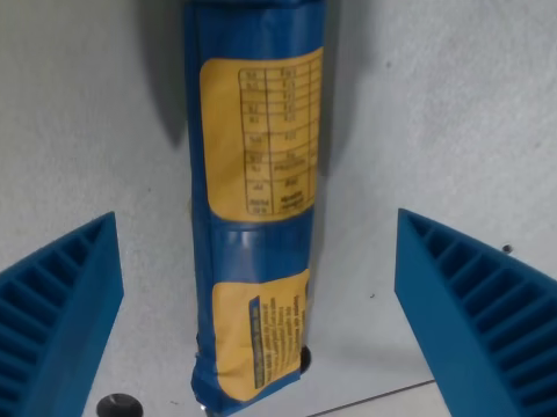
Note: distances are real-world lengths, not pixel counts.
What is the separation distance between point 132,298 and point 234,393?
5.1 centimetres

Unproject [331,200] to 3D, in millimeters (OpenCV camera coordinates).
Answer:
(18, -3, 240)

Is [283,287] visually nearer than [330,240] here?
Yes

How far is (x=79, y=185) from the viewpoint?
232 mm

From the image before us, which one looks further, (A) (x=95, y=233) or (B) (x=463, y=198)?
(B) (x=463, y=198)

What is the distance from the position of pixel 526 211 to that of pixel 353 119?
71mm

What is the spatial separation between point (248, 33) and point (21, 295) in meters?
0.095

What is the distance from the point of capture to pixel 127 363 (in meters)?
0.267

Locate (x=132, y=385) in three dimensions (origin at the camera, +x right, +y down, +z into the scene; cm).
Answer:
(-5.7, 6.9, 27.2)

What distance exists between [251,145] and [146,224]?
62mm

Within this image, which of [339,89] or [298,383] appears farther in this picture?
[298,383]

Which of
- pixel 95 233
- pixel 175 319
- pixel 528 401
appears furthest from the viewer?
pixel 175 319

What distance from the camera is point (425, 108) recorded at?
0.226 m

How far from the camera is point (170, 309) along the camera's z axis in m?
0.257

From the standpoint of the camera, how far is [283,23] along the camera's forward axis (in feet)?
0.591

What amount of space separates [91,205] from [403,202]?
10.6 centimetres

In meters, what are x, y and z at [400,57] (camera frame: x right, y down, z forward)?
(0.038, -0.047, 0.218)

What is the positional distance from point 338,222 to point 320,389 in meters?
0.075

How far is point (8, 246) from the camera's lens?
0.241 meters

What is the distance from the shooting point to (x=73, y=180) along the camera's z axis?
0.231m

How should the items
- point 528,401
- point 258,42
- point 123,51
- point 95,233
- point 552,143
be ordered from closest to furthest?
point 528,401 < point 95,233 < point 258,42 < point 123,51 < point 552,143

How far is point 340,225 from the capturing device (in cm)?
24.4

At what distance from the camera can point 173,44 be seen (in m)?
0.212
